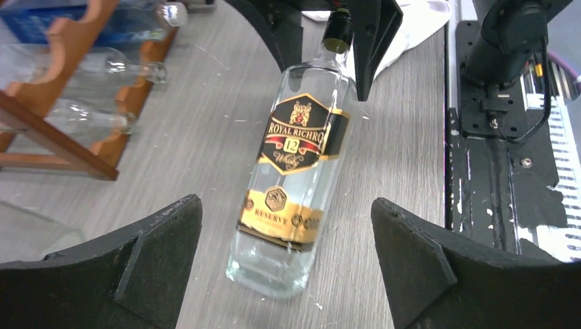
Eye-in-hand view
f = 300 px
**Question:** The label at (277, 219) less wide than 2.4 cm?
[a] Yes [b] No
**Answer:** [b]

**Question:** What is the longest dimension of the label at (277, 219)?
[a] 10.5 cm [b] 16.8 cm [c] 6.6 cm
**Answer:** [c]

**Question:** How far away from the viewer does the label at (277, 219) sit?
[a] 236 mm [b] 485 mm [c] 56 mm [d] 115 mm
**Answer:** [a]

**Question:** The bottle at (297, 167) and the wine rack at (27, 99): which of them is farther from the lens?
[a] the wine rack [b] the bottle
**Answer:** [a]

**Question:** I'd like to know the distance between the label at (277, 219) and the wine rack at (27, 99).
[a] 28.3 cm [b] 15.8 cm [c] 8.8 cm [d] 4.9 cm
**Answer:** [a]

